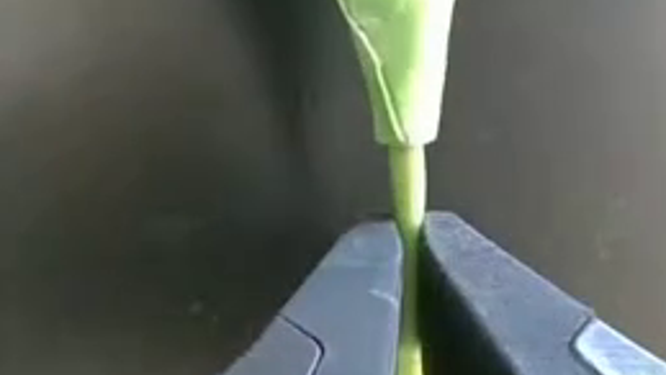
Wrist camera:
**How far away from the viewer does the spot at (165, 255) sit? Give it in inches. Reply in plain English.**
The camera sees the spot at (165, 255) at a depth of 5.2in.

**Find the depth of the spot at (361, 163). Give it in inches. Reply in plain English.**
The camera is separated from the spot at (361, 163) by 5.5in.

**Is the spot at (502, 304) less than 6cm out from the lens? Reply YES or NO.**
NO.

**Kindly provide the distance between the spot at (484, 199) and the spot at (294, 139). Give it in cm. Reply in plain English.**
The spot at (294, 139) lies at a distance from the spot at (484, 199) of about 3.5cm.

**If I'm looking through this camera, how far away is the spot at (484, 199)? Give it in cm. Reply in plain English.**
The distance from the camera to the spot at (484, 199) is 14.6cm.

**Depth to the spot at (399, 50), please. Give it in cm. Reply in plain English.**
Along the camera's viewing axis, the spot at (399, 50) is 11.8cm out.

